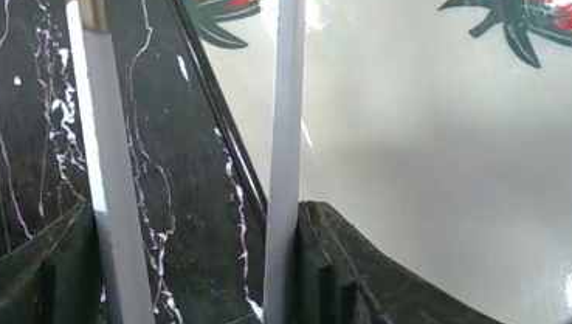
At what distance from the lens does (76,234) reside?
121 mm

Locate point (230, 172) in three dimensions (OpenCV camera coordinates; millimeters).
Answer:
(-21, 4, 245)

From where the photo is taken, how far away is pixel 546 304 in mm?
190

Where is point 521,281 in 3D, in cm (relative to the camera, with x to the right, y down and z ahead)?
(6.5, 3.3, 19.2)

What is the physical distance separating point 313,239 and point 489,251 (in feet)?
0.297

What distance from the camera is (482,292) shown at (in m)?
0.198

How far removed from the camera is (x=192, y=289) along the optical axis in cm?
26.8

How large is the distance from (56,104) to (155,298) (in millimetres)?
95

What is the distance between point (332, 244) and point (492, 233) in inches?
3.64

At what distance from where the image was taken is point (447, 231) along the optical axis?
0.200 metres

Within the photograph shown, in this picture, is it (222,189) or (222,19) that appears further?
(222,189)

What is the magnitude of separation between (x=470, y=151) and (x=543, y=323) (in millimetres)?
51

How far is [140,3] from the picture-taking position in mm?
252

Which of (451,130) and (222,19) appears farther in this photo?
(222,19)

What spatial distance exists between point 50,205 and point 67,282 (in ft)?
0.682

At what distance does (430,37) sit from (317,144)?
1.90 inches

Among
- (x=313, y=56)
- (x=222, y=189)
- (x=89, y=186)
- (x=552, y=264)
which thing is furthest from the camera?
(x=89, y=186)

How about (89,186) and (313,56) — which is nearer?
(313,56)

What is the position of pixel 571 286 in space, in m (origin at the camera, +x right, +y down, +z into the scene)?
(0.075, 0.033, 0.186)

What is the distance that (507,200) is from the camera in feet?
0.623

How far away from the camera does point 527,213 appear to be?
18.7cm

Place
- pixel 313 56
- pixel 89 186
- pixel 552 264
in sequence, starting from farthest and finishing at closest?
pixel 89 186 > pixel 313 56 > pixel 552 264

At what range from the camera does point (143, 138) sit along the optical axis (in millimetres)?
266
